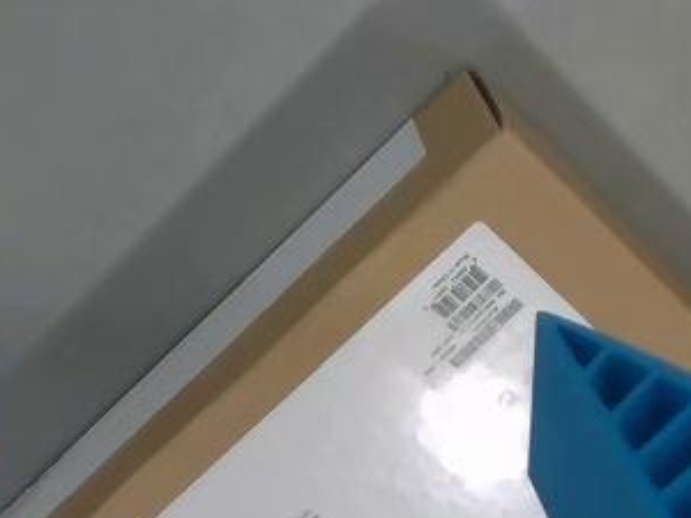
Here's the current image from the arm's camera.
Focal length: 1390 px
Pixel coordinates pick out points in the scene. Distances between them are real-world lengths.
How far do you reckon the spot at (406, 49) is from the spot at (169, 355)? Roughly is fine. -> approx. 11 cm
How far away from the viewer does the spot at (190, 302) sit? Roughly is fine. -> approx. 41 cm
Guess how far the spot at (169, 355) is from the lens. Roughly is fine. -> approx. 42 cm
